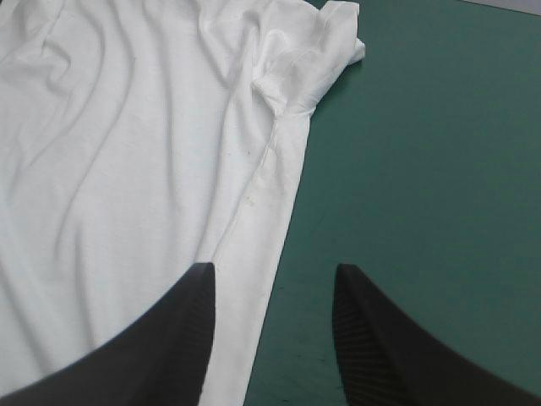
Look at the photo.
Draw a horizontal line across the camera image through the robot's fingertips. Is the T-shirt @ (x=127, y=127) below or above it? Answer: above
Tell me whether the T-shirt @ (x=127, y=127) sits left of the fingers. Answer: yep
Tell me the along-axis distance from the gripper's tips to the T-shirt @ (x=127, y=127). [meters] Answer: 0.374 meters
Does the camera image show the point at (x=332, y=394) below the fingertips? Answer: yep
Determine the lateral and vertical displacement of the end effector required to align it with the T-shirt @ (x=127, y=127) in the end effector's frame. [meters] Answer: left 0.168 meters, then down 0.038 meters
